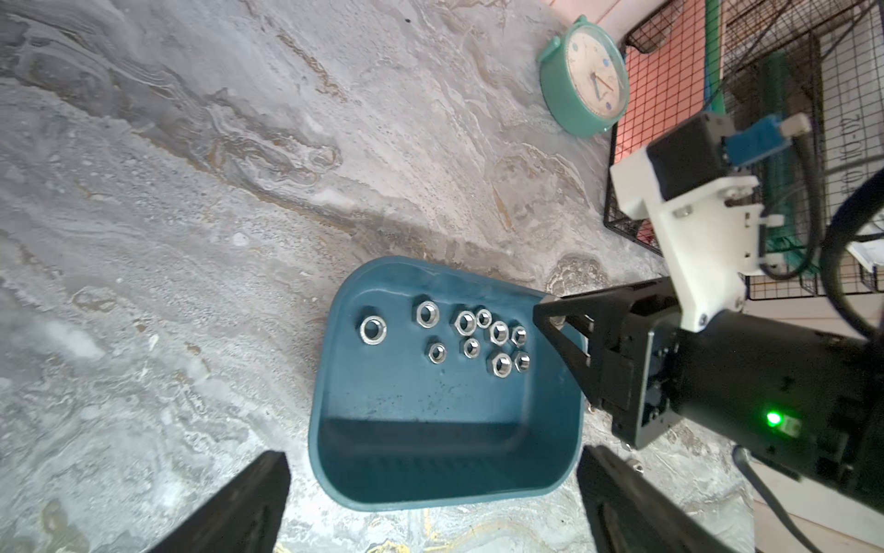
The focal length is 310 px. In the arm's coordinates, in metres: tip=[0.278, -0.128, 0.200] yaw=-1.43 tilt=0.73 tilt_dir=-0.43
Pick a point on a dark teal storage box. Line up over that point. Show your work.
Dark teal storage box: at (425, 434)
Where the gripper would land: (339, 374)
Offset right in the picture ≈ 0.079 m
Offset up in the picture ≈ -0.057 m
Picture right, in the arm's axes = (cos(yaw), sin(yaw)) = (cos(-1.43), sin(-1.43)) = (0.140, -0.990)
Picture up, in the arm's axes = (-sin(yaw), cos(yaw)) = (0.990, 0.140)
Move = offset right × picture right + offset up × picture up = 0.079 × (0.140, -0.990) + (-0.057) × (0.990, 0.140) = (-0.045, -0.086) m
Goal = tip + move = (0.278, -0.128) + (-0.045, -0.086) = (0.233, -0.214) m
Length of the move = √((-0.045)² + (-0.086)²) = 0.097 m
Lined up already (within 0.02 m)? 0.097 ≥ 0.02, so no
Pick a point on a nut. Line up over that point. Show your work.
Nut: at (373, 329)
Where the gripper would land: (339, 374)
Offset right in the picture ≈ 0.027 m
Offset up in the picture ≈ 0.036 m
Picture right, in the arm's axes = (cos(yaw), sin(yaw)) = (cos(-1.43), sin(-1.43)) = (0.140, -0.990)
Picture up, in the arm's axes = (-sin(yaw), cos(yaw)) = (0.990, 0.140)
Move = offset right × picture right + offset up × picture up = 0.027 × (0.140, -0.990) + 0.036 × (0.990, 0.140) = (0.039, -0.022) m
Goal = tip + move = (0.278, -0.128) + (0.039, -0.022) = (0.317, -0.150) m
Length of the move = √(0.039² + (-0.022)²) = 0.045 m
Lined up already (within 0.02 m)? 0.045 ≥ 0.02, so no
